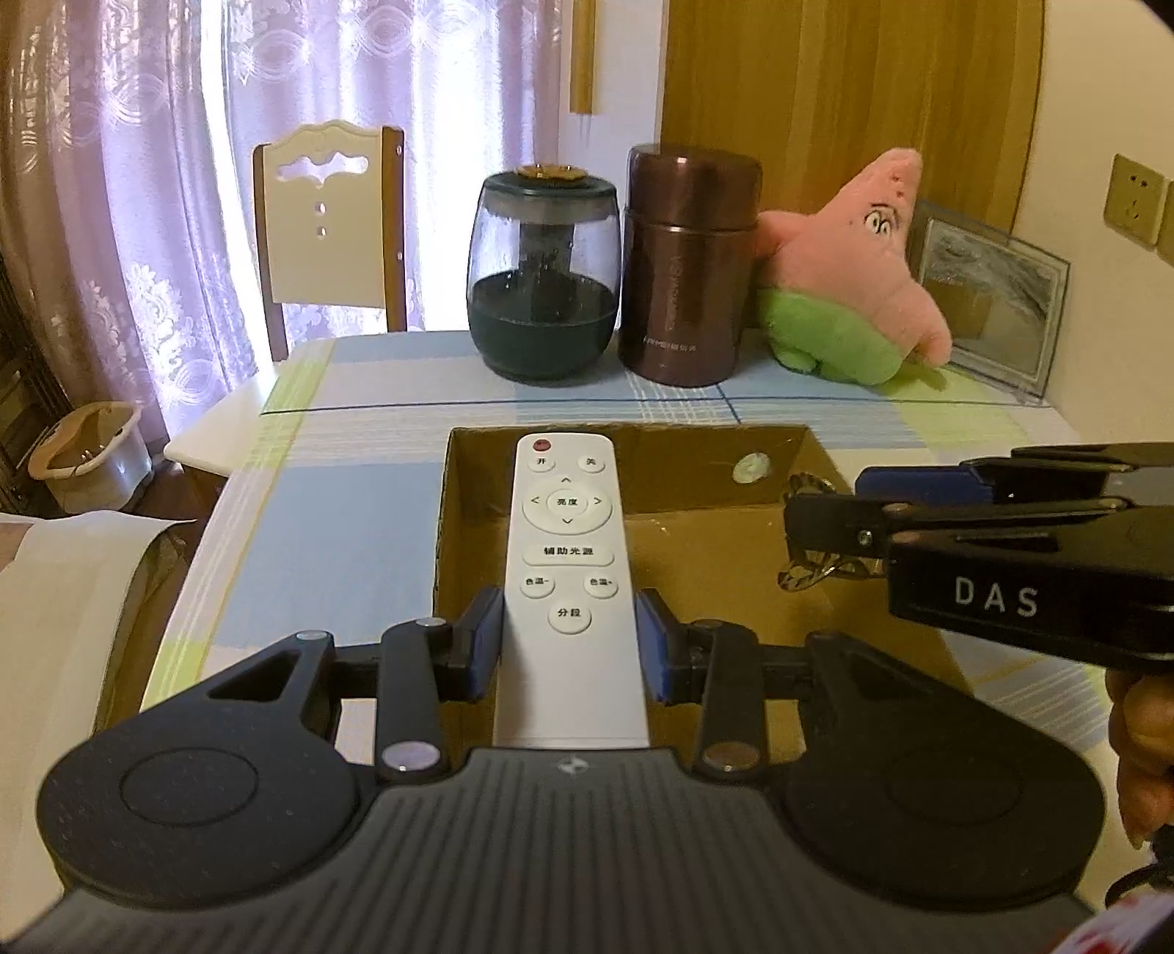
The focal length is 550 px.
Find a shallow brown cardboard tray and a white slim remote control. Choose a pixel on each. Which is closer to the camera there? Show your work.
Shallow brown cardboard tray: at (706, 541), depth ≈ 31.5 cm
White slim remote control: at (569, 674), depth ≈ 13.2 cm
Comparison: 13.2 < 31.5
Answer: white slim remote control
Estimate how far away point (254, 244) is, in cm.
106.2
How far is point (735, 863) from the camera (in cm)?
4.2
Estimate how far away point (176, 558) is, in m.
0.68
